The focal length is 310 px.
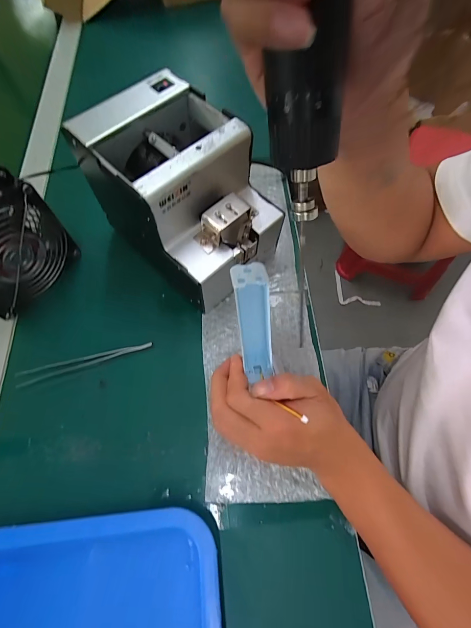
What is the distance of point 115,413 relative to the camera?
31.9 cm

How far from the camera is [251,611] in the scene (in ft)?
0.83

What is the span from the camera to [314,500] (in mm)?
288

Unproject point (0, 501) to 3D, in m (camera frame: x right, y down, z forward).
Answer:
(-0.214, 0.170, 0.279)

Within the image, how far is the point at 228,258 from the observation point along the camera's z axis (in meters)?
0.30

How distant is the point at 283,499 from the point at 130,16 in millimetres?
959

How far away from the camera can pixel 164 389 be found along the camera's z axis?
1.092 ft

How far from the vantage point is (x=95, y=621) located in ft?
1.01

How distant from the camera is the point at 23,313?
361 millimetres

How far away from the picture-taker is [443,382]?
0.29 meters

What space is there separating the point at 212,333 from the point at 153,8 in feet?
2.52

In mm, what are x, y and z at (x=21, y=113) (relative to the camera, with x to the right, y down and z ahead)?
(-775, -727, 1113)

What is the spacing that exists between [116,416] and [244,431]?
0.15 m

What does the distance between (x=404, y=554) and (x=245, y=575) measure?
137 millimetres

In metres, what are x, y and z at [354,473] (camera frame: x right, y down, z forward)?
(0.104, 0.140, 0.270)

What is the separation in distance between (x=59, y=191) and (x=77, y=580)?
42.6cm

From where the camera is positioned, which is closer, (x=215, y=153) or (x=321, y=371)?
(x=215, y=153)

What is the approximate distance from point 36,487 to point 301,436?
0.820 ft

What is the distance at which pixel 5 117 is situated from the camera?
111.3 cm

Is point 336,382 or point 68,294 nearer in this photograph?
point 68,294

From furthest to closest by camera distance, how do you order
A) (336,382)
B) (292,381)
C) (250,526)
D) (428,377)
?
(336,382)
(428,377)
(250,526)
(292,381)

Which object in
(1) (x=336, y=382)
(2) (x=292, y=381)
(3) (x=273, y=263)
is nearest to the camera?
(2) (x=292, y=381)
